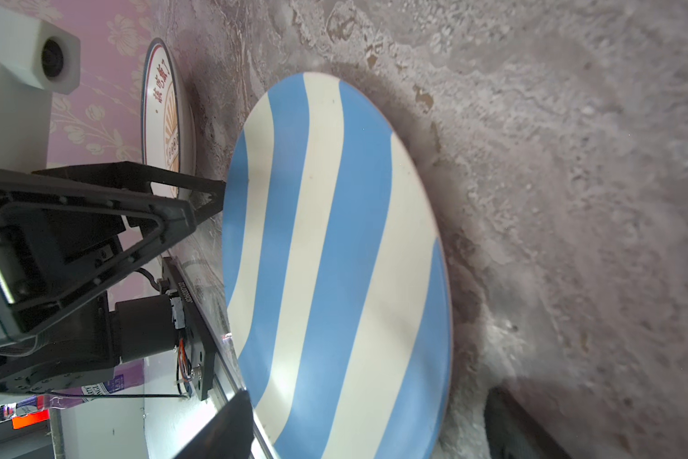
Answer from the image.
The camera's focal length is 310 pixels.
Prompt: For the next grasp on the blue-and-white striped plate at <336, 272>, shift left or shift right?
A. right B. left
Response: B

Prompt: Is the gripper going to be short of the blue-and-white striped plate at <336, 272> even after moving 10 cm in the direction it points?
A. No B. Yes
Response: A

